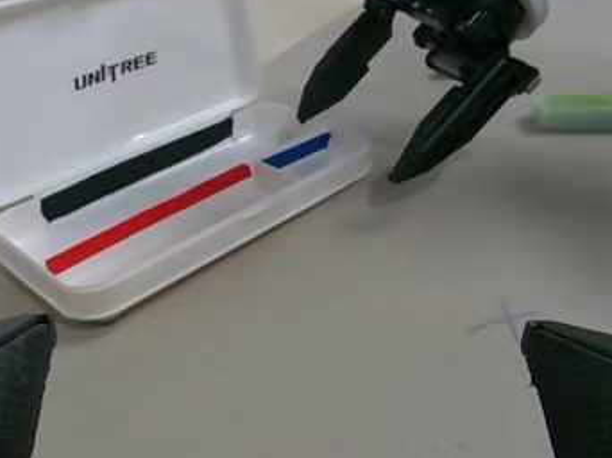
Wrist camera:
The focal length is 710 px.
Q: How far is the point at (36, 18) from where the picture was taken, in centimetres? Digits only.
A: 29.5
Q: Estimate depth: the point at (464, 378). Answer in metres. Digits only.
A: 0.250
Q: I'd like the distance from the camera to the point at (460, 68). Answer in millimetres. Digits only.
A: 346
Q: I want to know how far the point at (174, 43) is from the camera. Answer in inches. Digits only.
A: 13.7
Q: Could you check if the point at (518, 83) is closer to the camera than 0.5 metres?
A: Yes
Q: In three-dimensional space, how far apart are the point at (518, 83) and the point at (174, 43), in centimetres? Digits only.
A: 16.1
